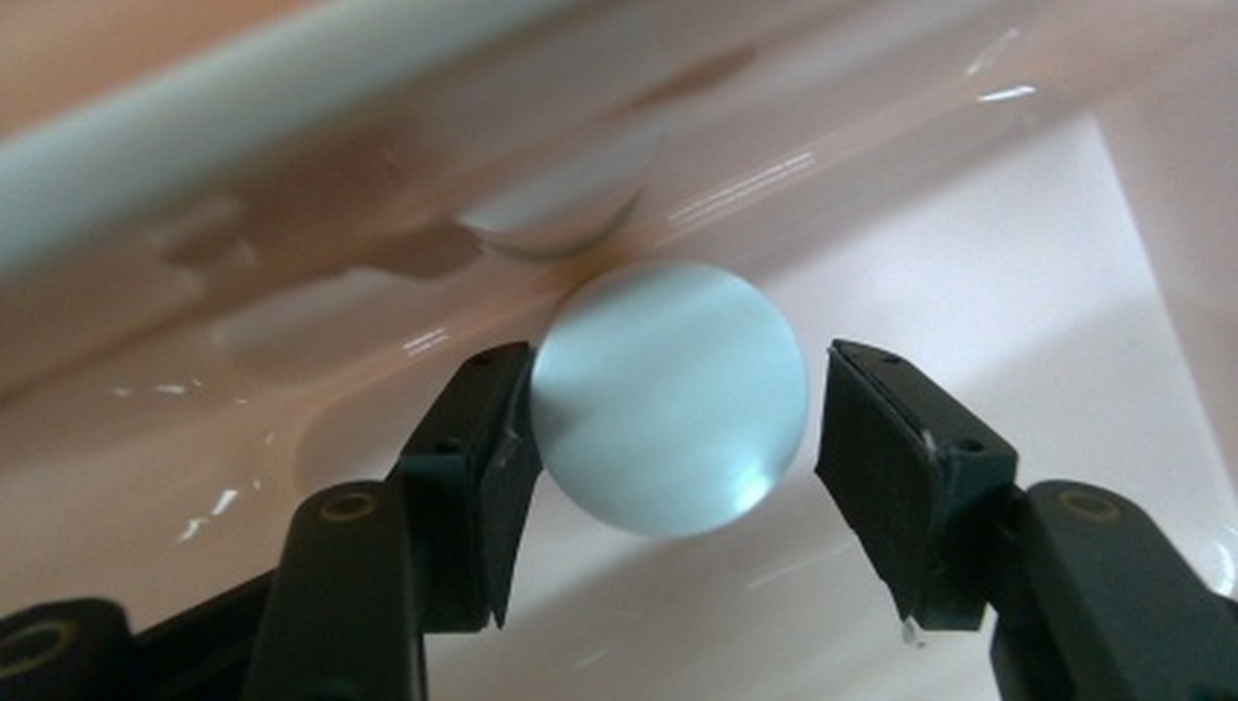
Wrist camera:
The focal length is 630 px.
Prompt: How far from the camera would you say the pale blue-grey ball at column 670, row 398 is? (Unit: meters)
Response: 0.089m.

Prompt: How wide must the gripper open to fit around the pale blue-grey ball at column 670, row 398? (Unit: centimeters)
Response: 3.9cm.

